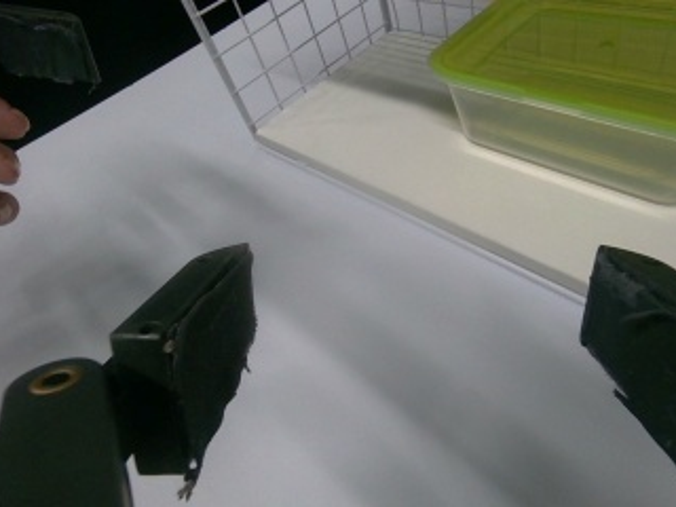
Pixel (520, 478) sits 0.159 meters from the camera.
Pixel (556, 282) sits 0.196 meters from the camera.
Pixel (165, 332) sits 0.067 meters from the camera.
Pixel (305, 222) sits 0.279 meters from the camera.
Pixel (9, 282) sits 0.322 meters from the camera.
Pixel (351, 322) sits 0.224 meters from the camera.
